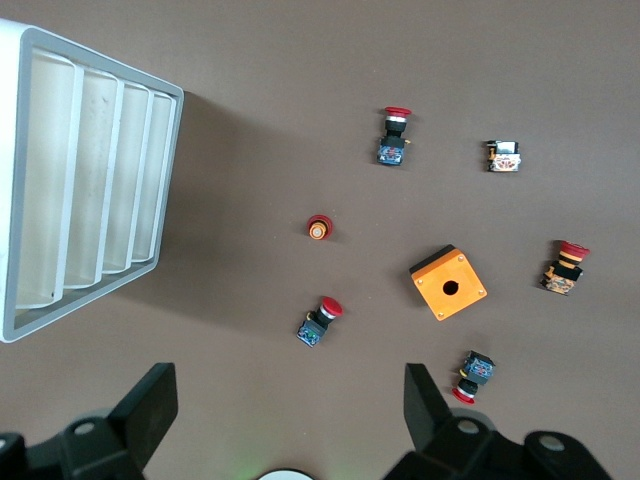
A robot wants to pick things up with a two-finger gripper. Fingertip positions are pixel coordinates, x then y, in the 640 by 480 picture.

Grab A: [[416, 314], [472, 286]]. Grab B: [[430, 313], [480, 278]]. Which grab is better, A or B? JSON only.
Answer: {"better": "B", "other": "finger_hits_object"}

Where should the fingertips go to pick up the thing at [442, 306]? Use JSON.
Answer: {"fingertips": [[418, 296], [473, 265]]}

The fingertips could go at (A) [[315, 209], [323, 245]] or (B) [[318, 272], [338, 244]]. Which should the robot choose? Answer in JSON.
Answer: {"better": "A", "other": "misses"}

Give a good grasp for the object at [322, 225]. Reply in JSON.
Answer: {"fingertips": [[317, 213], [322, 241]]}

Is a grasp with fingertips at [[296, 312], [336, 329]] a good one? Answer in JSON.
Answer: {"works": true}

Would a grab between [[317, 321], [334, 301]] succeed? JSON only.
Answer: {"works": false, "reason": "finger_hits_object"}

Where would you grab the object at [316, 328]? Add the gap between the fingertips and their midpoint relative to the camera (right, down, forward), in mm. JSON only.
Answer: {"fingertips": [[305, 307], [333, 328]], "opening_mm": 56, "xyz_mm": [-6, 117, 620]}

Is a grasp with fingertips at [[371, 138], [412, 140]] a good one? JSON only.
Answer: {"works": true}

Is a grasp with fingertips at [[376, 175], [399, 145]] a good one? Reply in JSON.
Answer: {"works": false, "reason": "finger_hits_object"}

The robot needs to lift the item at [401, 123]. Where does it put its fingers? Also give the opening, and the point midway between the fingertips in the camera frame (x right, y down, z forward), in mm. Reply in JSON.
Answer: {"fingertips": [[374, 135], [411, 140]], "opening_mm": 53, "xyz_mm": [100, -153, 553]}

